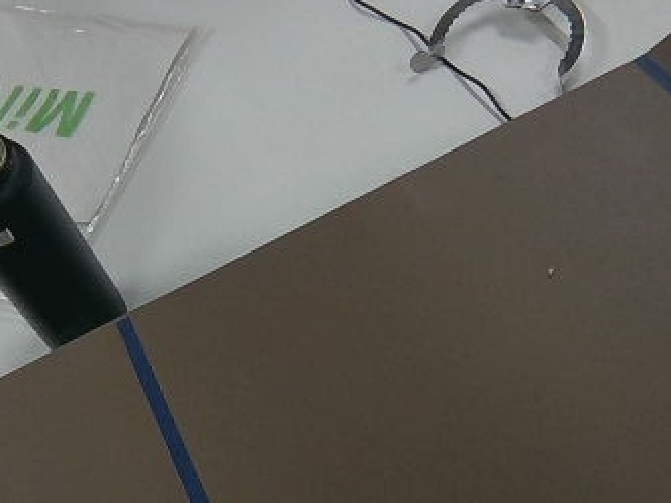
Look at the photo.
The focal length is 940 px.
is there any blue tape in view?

Yes, there are strips of blue tape on the brown surface.

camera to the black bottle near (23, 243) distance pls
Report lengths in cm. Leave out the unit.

60.9

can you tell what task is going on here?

No clear task is visible, just some items sitting on a white surface next to a brown area marked with tape.

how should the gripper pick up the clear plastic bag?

Pinch an edge gently, don't drag it.

